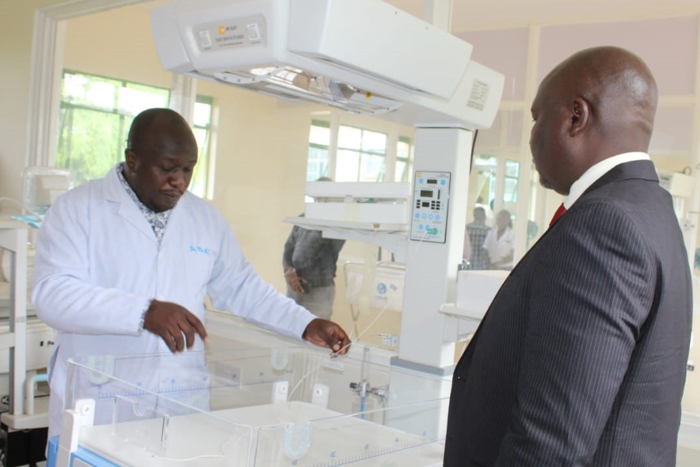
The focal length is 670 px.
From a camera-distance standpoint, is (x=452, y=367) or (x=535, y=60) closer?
(x=452, y=367)

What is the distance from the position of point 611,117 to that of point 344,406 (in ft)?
3.41

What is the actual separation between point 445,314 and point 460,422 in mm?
1097

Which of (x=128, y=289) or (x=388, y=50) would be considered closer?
(x=388, y=50)

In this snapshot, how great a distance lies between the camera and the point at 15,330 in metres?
2.76

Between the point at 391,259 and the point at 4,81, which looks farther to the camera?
the point at 4,81

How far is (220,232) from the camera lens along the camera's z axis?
2.00 metres

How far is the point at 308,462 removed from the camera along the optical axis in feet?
3.62

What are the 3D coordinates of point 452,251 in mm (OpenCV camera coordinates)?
(312, 56, 2020)

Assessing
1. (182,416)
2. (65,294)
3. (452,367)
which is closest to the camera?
(182,416)

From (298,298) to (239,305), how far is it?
1597 mm

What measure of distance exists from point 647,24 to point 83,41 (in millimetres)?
4033

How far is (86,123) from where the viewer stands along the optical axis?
242 inches

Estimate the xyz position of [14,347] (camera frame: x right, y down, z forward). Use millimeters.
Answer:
(-1372, 467, 2765)

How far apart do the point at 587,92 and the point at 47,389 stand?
302 centimetres

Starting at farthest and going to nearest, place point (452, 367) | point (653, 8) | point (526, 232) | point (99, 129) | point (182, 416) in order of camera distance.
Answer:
1. point (99, 129)
2. point (526, 232)
3. point (653, 8)
4. point (452, 367)
5. point (182, 416)

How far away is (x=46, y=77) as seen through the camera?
4643 mm

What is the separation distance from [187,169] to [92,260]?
0.34 metres

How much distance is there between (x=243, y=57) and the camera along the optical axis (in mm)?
1256

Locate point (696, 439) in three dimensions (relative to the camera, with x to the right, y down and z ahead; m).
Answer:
(1.11, 0.66, 2.11)

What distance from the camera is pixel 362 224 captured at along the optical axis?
213 centimetres

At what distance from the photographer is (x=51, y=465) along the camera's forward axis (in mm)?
1321

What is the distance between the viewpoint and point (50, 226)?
1734 mm
